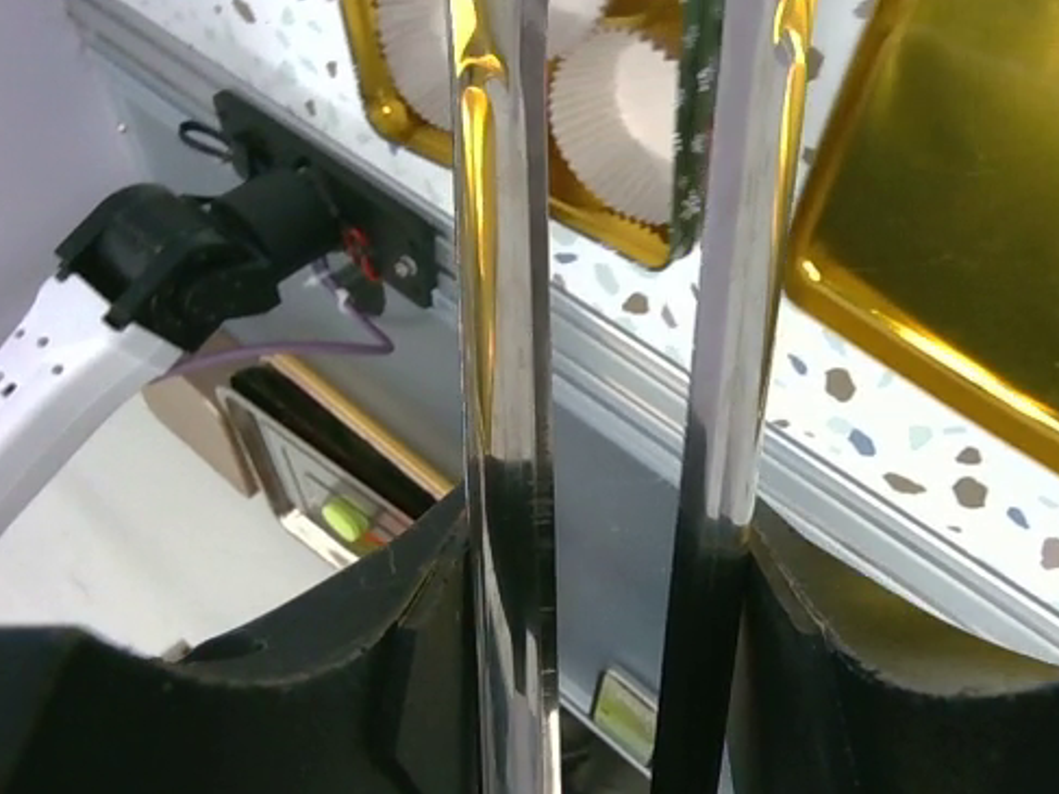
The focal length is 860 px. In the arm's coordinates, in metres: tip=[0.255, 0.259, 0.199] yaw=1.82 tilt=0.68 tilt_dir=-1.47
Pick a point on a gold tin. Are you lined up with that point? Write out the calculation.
Gold tin: at (1042, 225)
Spot straight below the gripper: (999, 94)
Gap right in the picture ~ 0.025 m
Gap up in the picture ~ -0.037 m
Picture right, in the arm's axes = (cos(yaw), sin(yaw)) = (cos(1.82), sin(1.82)) = (-0.247, 0.969)
Picture up, in the arm's axes = (-sin(yaw), cos(yaw)) = (-0.969, -0.247)
Move = gap right * picture right + gap up * picture up = 0.025 * (-0.247, 0.969) + (-0.037) * (-0.969, -0.247) = (0.030, 0.033) m
Goal = tip + move = (0.255, 0.259) + (0.030, 0.033) = (0.285, 0.292) m
Length of the move = sqrt(0.030**2 + 0.033**2) = 0.045 m
Lined up (within 0.02 m)? 0.045 >= 0.02, so no
